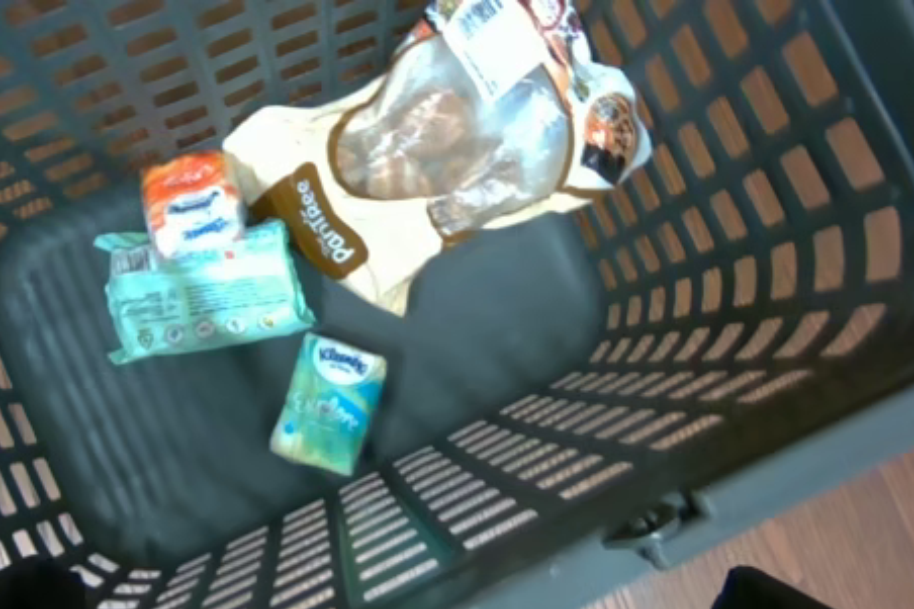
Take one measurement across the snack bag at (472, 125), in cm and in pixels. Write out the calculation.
Physical span ≈ 18.8 cm
Opposite edges: (294, 237), (589, 53)
Span in the image = sqrt((589 - 294)^2 + (237 - 53)^2) = 348 px
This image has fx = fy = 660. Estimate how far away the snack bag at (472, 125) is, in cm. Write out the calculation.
Depth = focal length * physical span / span in the image = 660 * 18.8 / 348 = 35.7 cm
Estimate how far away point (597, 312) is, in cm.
42.7
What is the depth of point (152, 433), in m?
0.407
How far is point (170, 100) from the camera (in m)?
0.352
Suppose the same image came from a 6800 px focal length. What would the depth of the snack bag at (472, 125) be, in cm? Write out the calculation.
Depth = focal length * physical span / span in the image = 6800 * 18.8 / 348 = 367.4 cm
